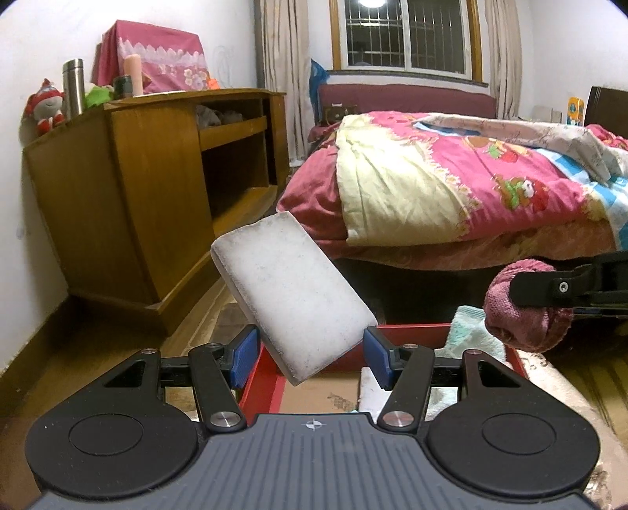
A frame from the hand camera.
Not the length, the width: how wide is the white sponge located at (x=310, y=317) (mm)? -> 55mm
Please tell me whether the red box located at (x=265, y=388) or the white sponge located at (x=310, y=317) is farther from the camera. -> the red box
